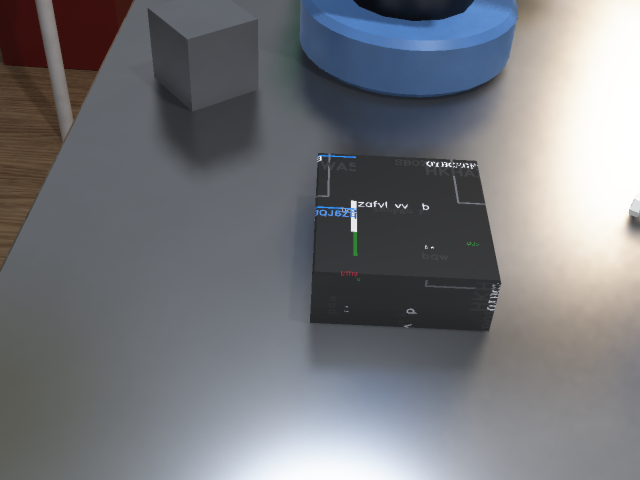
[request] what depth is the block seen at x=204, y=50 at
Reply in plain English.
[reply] It's roughly 0.429 meters from the lens.
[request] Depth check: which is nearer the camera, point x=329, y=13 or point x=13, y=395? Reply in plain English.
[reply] Point x=13, y=395 is closest.
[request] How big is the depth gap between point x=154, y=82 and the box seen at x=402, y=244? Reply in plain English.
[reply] Around 0.139 meters, I think.
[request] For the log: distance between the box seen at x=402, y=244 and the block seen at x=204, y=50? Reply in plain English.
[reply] Roughly 0.169 meters in a straight line.
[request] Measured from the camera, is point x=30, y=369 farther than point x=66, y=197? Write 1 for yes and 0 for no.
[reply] 0
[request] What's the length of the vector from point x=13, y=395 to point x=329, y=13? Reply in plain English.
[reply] 0.271 meters
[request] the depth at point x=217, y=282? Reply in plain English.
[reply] Looks like 0.348 meters.
